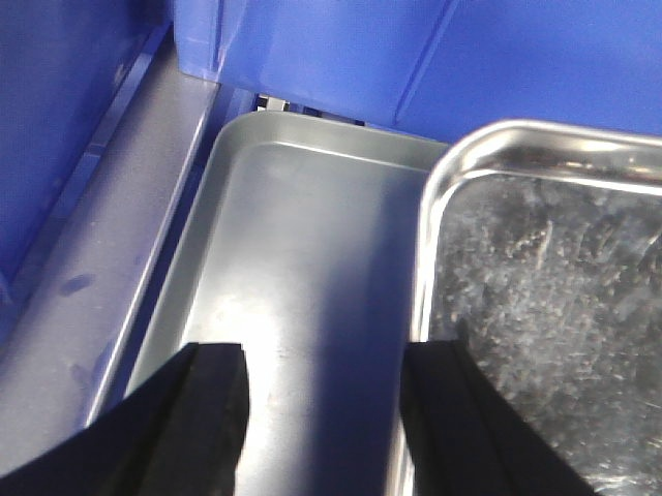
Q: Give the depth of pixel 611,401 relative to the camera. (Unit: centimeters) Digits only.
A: 21.3
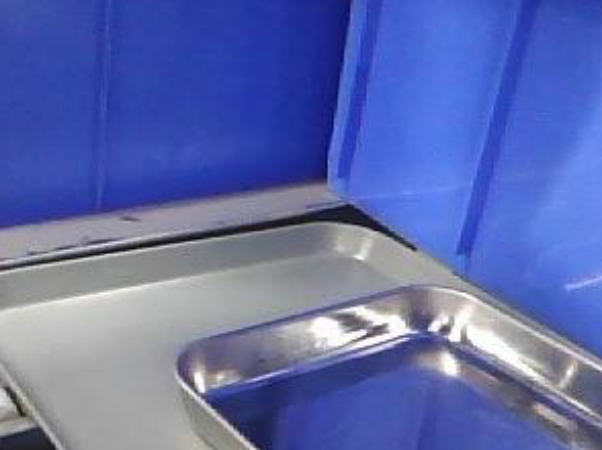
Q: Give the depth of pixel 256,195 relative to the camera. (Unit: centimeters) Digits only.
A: 62.2
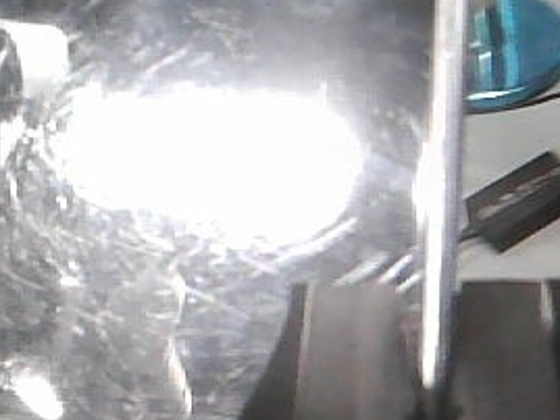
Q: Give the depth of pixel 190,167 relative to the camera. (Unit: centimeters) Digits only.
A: 18.7
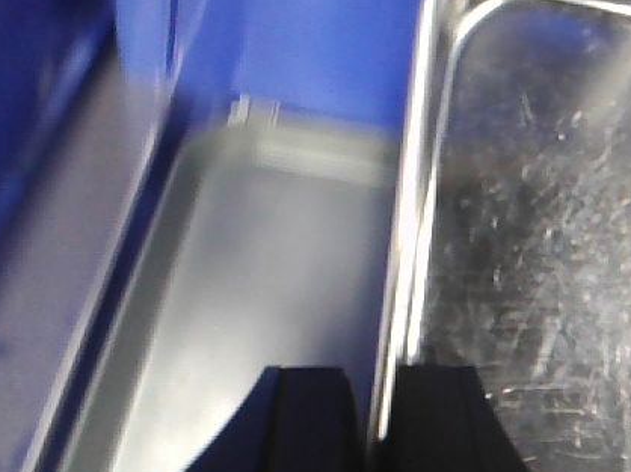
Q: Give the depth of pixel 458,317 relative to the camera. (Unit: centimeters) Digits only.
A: 14.7
